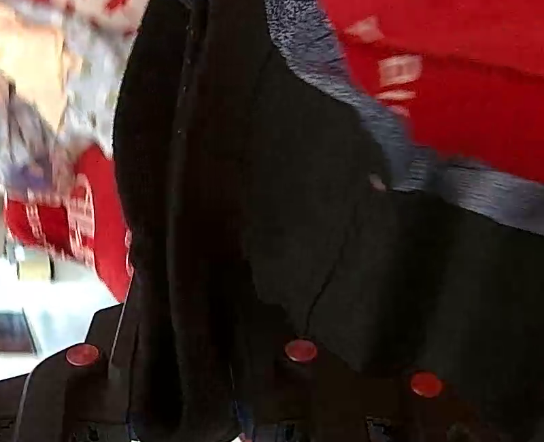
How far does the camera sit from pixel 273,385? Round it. Somewhere near 3 in.
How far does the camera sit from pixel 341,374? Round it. Somewhere near 3 in.
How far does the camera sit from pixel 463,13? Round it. Somewhere near 9 in.
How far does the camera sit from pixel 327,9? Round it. Somewhere near 12 in.
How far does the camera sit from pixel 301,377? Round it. Somewhere near 3 in.
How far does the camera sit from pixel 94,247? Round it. Somewhere near 33 in.
